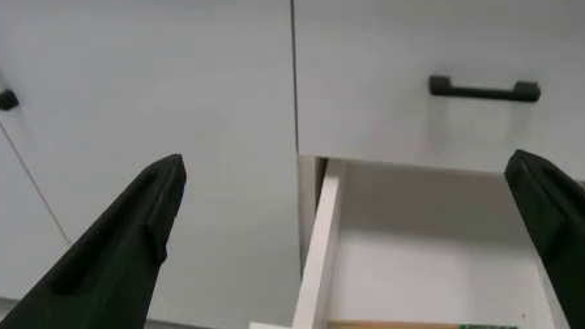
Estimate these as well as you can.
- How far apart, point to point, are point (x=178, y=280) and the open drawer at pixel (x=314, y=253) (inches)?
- 13.6 inches
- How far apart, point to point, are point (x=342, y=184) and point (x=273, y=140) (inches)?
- 4.7 inches
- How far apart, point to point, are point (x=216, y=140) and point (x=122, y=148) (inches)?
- 5.1 inches
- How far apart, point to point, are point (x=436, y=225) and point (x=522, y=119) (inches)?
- 10.1 inches
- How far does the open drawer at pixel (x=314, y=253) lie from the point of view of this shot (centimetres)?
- The camera is 44.6 centimetres from the open drawer at pixel (x=314, y=253).
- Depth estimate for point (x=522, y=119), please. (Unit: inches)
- 17.0 inches or so.
